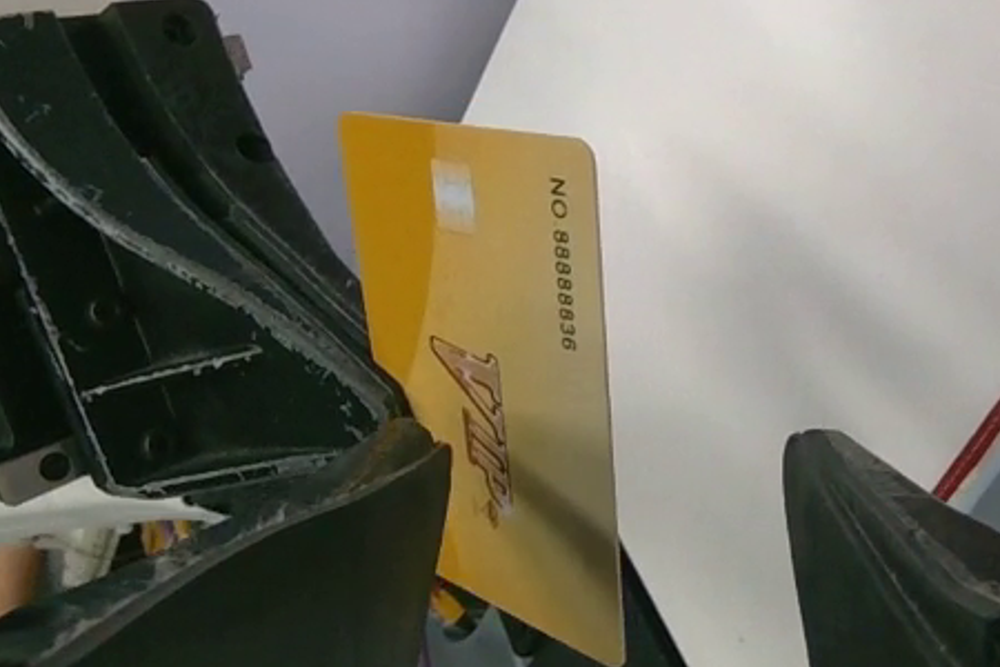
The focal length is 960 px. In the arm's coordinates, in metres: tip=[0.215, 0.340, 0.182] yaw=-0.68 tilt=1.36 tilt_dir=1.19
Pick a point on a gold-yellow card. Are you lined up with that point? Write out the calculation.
Gold-yellow card: at (467, 196)
Where the gripper would land if lowered straight down: (612, 438)
Error right in the picture ~ 0.003 m
Error up in the picture ~ 0.032 m
Picture right, in the arm's axes = (cos(yaw), sin(yaw)) = (cos(-0.68), sin(-0.68)) = (0.778, -0.629)
Picture up, in the arm's axes = (-sin(yaw), cos(yaw)) = (0.629, 0.778)
Move = error right * picture right + error up * picture up = 0.003 * (0.778, -0.629) + 0.032 * (0.629, 0.778) = (0.022, 0.023) m
Goal = tip + move = (0.215, 0.340) + (0.022, 0.023) = (0.237, 0.363) m
Length of the move = sqrt(0.022**2 + 0.023**2) = 0.032 m
Lined up (within 0.02 m)? 0.032 >= 0.02, so no
